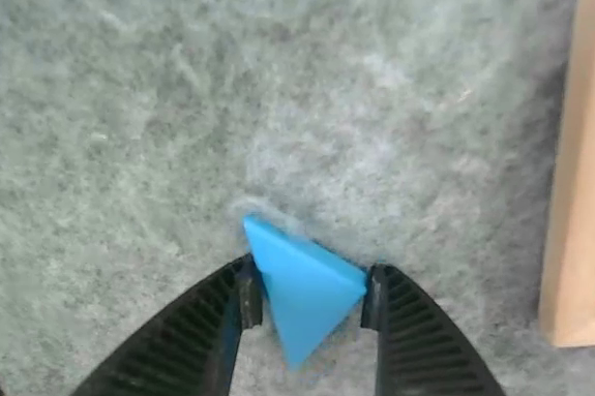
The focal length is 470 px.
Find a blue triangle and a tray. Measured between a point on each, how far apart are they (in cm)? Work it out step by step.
Blue triangle: pixel (304, 276), depth ≈ 11.2 cm
Tray: pixel (570, 156), depth ≈ 9.6 cm
Offset in the image plane ≈ 6.1 cm
Depth offset = 11.2 − 9.6 = 1.6 cm
Total distance = √(offset in the image plane² + depth offset²) = √(6.1² + 1.6²) = 6.3 cm
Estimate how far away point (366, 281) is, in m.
0.115
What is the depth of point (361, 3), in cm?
8.9
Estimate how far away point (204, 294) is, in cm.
10.4
